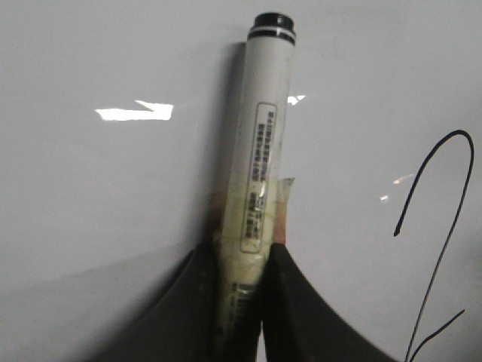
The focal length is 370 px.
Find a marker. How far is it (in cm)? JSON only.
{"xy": [243, 243], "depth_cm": 9.6}
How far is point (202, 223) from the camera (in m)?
0.12
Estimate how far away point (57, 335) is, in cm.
10.2
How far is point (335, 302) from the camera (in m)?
0.16
